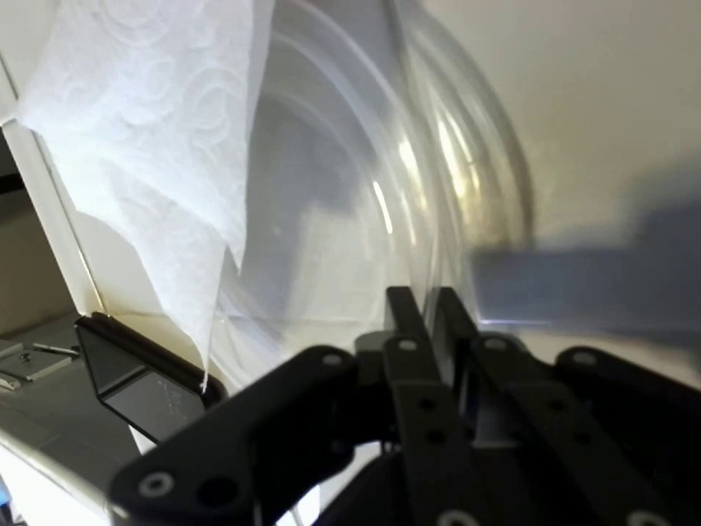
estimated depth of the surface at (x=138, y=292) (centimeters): 35.2
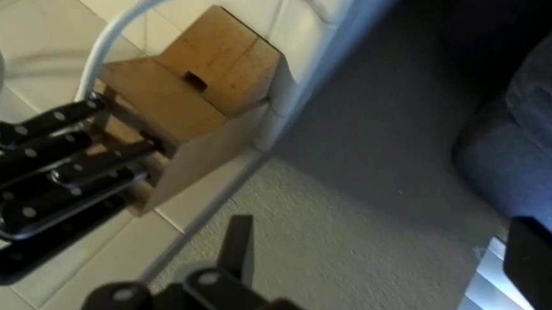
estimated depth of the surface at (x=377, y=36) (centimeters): 73.0
